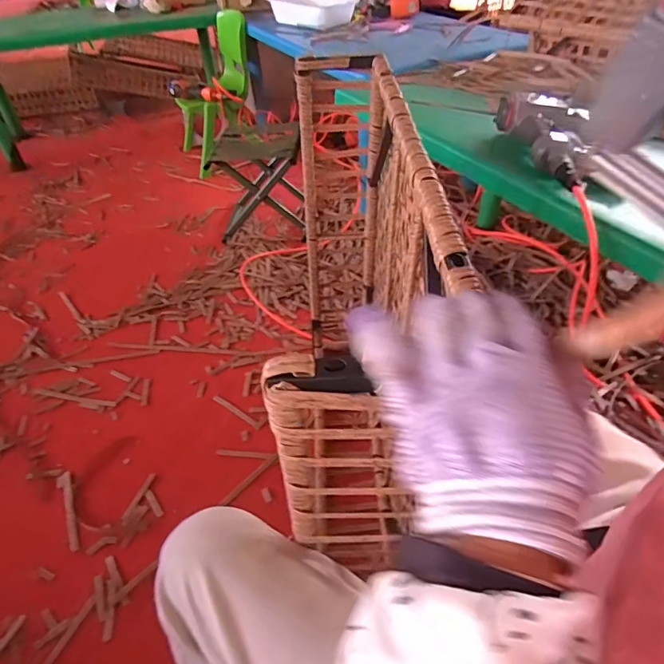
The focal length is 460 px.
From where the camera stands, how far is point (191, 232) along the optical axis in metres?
1.555

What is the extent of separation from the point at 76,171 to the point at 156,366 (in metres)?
1.409

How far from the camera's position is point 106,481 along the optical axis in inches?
35.24

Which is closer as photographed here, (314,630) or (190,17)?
(314,630)

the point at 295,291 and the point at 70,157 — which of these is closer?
the point at 295,291

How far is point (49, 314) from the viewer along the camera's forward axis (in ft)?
4.143

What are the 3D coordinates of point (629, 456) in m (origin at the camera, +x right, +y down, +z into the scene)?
(0.270, 0.114, 0.415)

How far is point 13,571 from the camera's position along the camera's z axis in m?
0.785

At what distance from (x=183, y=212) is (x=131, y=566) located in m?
1.312

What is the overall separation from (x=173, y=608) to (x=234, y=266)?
1156 millimetres

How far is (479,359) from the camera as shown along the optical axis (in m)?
0.202

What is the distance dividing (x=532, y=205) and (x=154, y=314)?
963 mm

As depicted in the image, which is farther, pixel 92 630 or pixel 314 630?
pixel 92 630

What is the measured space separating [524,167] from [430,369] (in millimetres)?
647

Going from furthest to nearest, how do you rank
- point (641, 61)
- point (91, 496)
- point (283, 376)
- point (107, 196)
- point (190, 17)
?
point (190, 17) → point (107, 196) → point (91, 496) → point (641, 61) → point (283, 376)

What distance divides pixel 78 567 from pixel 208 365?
1.572ft

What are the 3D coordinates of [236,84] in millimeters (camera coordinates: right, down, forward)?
(-408, -1056, 1949)

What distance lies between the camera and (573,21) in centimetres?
101.9

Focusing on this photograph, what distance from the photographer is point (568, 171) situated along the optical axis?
0.649 meters

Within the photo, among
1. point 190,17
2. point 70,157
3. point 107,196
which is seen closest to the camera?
point 107,196

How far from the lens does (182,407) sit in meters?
1.030

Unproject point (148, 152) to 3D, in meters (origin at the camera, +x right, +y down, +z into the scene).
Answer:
(-0.821, -0.807, 2.044)

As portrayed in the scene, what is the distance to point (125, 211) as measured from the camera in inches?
66.18
